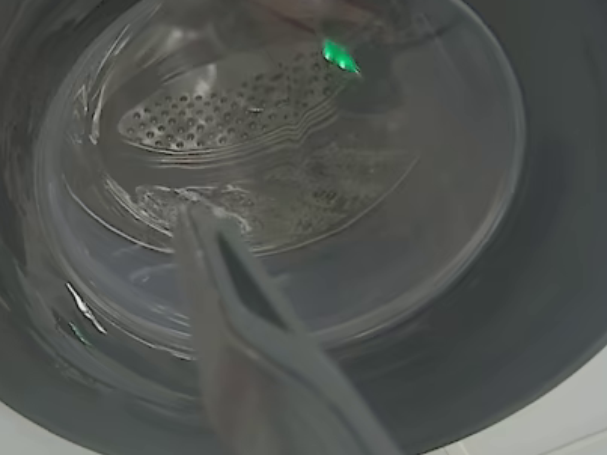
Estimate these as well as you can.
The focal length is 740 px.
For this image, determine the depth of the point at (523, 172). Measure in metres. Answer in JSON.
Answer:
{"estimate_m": 0.524}
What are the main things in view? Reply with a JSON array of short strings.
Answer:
["washing machine door", "metal drum with holes", "gripper", "green light"]
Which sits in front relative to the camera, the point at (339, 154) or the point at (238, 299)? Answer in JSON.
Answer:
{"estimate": "point at (238, 299)"}
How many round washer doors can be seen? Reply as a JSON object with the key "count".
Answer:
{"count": 1}
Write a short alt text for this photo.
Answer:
A gripper reaches toward the round glass door of a front-loading washing machine.
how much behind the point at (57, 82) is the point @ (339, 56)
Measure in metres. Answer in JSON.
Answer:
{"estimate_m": 0.076}
